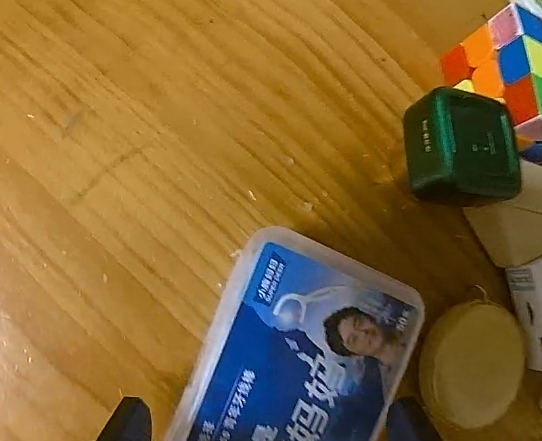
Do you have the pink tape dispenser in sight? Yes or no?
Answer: no
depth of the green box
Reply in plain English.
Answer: Relative to the camera, the green box sits at a depth of 0.123 meters.
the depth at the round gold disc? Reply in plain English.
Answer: The round gold disc has a depth from the camera of 0.139 meters.
